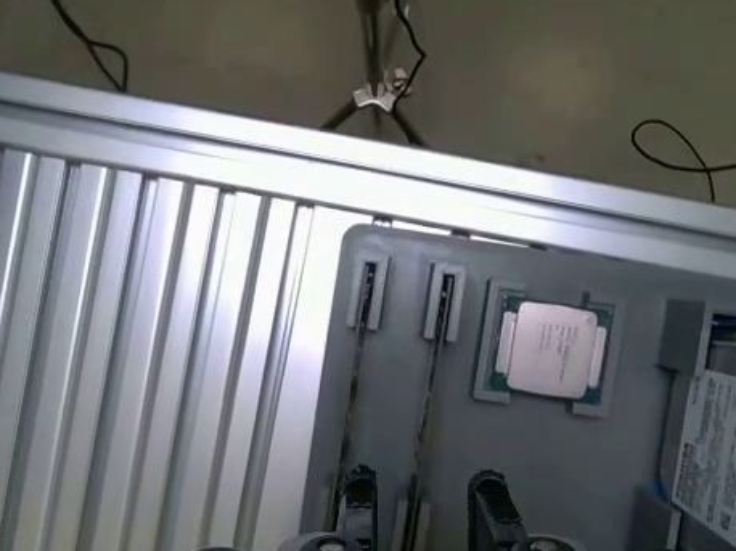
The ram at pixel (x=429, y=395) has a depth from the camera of 30.5 cm.
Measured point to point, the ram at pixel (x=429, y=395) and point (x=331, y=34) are 103.7 cm apart.
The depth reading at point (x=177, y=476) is 31.2 cm.
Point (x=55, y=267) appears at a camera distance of 32.1 cm.
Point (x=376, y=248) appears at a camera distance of 31.0 cm.
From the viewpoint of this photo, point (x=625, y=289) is 30.6 cm away.
